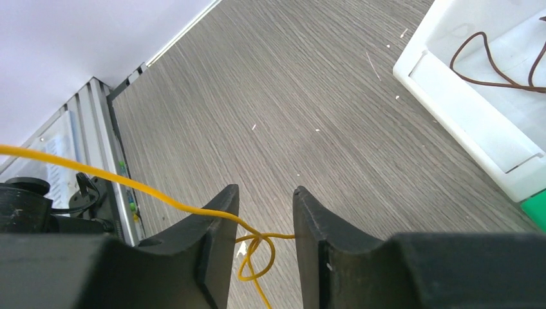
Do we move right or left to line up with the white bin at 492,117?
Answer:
It's right for the white bin at 492,117.
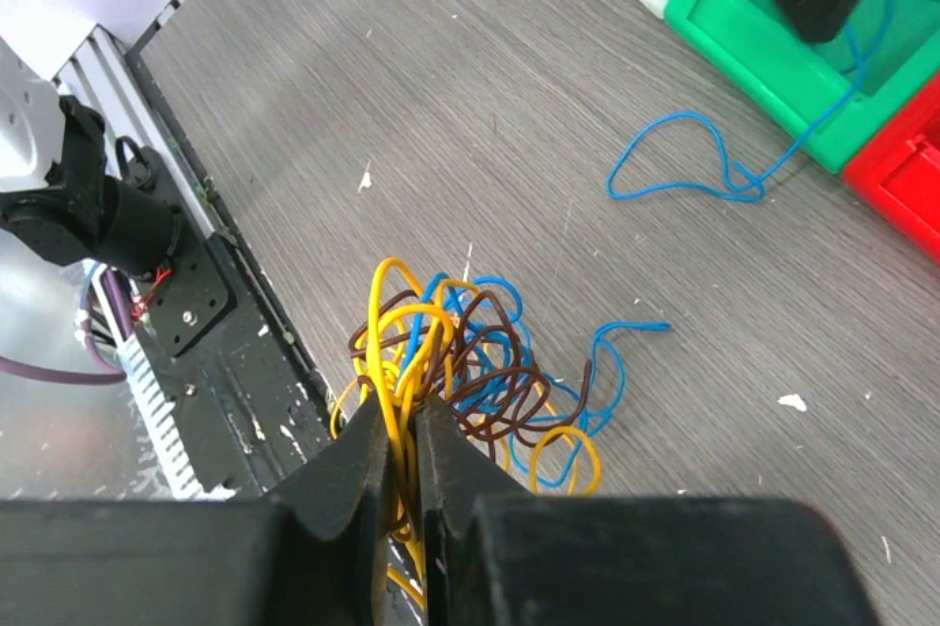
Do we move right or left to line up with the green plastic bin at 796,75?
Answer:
It's right for the green plastic bin at 796,75.
